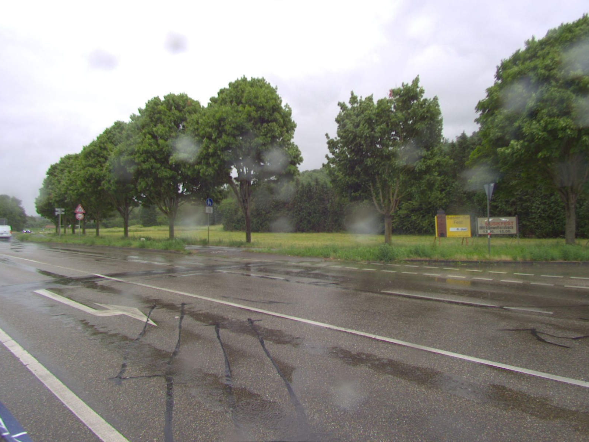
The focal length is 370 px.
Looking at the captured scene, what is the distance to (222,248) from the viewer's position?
23.6 meters

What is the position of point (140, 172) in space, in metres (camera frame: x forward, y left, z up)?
(27.47, 11.75, 3.59)

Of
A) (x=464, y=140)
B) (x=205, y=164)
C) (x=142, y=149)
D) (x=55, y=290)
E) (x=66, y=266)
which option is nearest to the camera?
(x=55, y=290)

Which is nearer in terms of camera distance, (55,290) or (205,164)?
(55,290)

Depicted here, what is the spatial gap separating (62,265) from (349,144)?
578 inches

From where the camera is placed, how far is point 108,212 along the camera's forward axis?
45036 mm

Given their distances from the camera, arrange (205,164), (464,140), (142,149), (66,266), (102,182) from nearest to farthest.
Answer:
1. (66,266)
2. (205,164)
3. (142,149)
4. (102,182)
5. (464,140)

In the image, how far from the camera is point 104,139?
35712 mm

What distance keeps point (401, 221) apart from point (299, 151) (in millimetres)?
27271

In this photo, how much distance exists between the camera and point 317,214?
58277mm

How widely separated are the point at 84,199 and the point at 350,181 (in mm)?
33947

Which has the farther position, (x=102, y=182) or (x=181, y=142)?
(x=102, y=182)

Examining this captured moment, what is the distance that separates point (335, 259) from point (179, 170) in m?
16.5

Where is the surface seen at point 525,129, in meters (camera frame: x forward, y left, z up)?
(19.01, -11.65, 4.49)

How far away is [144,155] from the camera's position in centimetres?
2694

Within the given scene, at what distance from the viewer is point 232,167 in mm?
22664

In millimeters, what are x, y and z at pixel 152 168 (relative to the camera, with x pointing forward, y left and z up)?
(27129, 10668, 3860)

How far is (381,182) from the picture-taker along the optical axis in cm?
2089

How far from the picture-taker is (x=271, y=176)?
1016 inches

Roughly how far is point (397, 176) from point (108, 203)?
1363 inches

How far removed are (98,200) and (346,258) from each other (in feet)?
118

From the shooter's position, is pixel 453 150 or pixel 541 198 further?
pixel 453 150

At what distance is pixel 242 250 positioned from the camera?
66.6 ft
